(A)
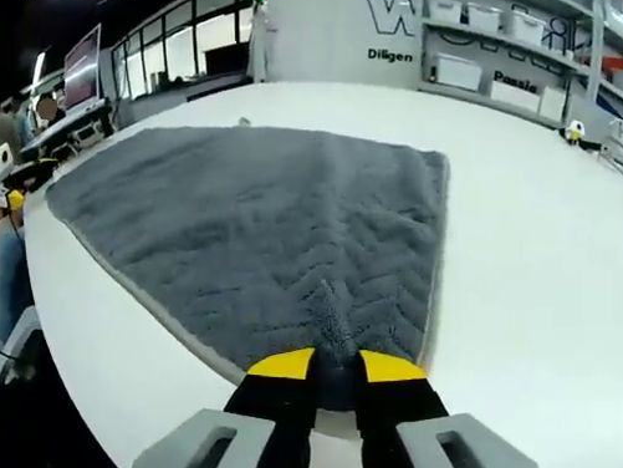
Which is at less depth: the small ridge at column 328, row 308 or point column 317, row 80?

The small ridge at column 328, row 308.

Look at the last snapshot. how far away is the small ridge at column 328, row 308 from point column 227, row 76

283.6 centimetres.

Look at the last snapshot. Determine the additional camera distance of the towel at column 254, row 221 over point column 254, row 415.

14.5 centimetres.

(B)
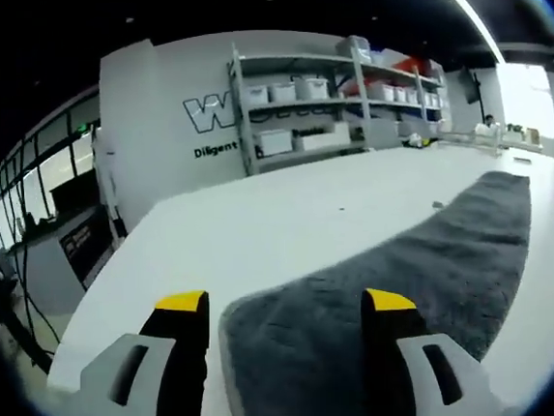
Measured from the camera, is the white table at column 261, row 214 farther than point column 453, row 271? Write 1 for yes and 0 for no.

1

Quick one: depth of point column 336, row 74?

259.0 centimetres.

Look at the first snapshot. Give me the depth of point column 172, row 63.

384.5 centimetres.

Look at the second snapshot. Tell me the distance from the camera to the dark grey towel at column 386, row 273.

17.0 centimetres.

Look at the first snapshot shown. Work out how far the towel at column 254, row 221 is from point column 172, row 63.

563.4 centimetres.

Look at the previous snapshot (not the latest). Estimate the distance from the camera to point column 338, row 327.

12.5 centimetres.

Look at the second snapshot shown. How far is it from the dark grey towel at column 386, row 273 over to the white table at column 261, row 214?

29.8 centimetres.

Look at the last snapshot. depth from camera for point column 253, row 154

192.0 centimetres.

